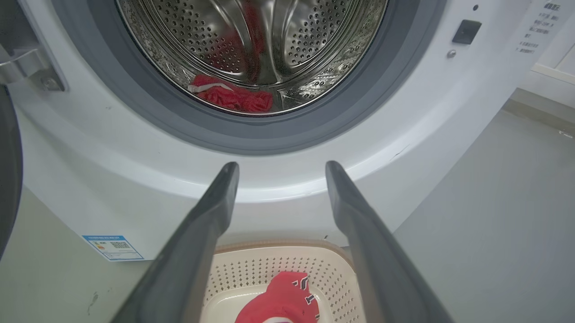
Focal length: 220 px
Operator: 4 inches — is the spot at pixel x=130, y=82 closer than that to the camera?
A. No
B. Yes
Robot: A
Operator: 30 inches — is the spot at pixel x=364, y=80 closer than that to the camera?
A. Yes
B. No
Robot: A
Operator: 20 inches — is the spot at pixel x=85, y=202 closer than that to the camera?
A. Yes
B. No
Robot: A
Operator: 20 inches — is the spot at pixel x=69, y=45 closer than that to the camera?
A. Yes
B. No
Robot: A
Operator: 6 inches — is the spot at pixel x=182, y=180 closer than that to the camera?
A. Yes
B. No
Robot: B
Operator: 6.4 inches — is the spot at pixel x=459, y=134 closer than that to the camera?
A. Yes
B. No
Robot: B
